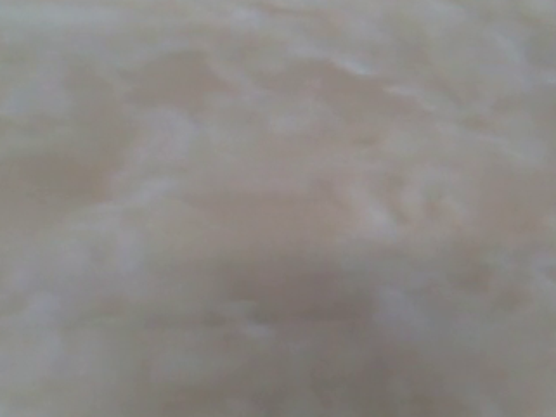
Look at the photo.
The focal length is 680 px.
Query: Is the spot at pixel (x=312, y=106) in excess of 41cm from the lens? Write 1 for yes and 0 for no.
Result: 0
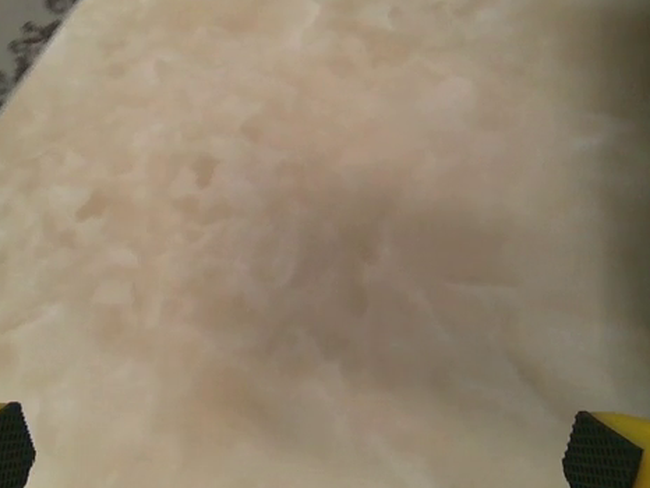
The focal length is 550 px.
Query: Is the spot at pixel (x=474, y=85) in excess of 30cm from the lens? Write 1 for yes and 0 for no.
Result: 0
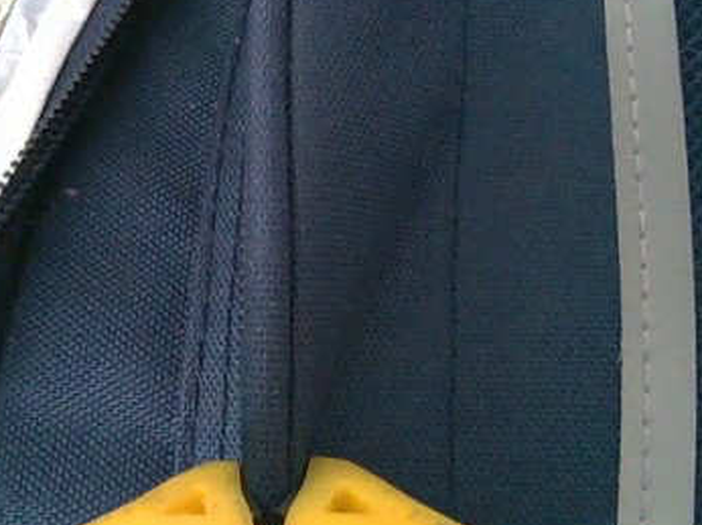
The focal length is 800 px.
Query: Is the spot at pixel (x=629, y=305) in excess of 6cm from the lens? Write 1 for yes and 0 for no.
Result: 1
